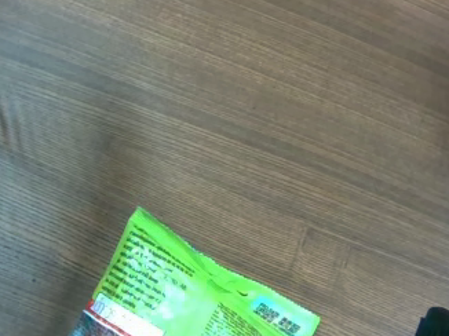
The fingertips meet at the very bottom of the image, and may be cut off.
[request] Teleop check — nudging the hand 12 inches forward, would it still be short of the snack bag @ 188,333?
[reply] No.
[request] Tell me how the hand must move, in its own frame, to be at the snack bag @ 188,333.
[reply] Left by 0.2 inches; down by 5.2 inches; forward by 5.1 inches.
